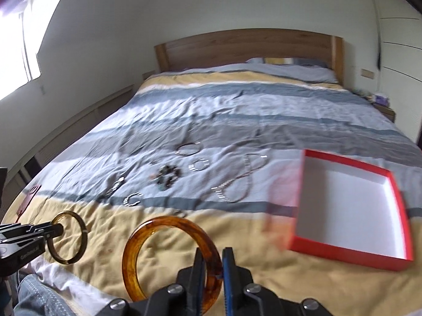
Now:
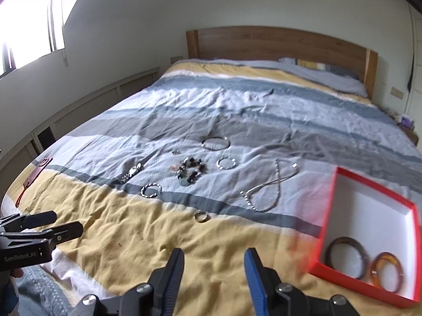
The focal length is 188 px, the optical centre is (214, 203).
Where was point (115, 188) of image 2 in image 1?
[101, 203]
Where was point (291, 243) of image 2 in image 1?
[265, 226]
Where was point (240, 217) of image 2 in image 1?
[214, 210]
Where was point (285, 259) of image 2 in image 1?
[260, 241]
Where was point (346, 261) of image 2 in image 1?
[325, 234]
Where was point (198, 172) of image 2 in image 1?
[174, 177]
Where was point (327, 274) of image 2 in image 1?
[306, 248]
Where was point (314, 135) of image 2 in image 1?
[283, 126]
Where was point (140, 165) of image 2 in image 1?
[122, 179]
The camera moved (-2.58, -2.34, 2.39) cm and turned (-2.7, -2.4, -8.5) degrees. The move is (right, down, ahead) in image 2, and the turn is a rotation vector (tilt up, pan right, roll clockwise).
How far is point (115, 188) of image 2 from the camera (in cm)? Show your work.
Same point in image 1: (101, 203)
Lens distortion: too large to triangulate
Estimated depth ≈ 35.0 cm
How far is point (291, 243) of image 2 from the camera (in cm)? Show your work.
Same point in image 1: (265, 226)
Lens distortion: too large to triangulate
Estimated depth ≈ 24.3 cm
